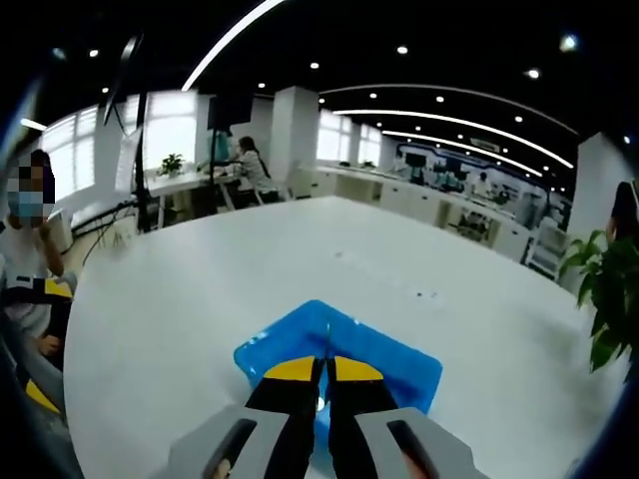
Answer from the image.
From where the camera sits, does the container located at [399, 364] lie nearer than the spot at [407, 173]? yep
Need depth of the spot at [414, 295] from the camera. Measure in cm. 35.8
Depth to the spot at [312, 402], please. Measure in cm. 6.2
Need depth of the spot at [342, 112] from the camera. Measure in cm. 475.8
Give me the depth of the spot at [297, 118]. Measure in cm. 356.7
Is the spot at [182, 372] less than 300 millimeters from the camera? yep
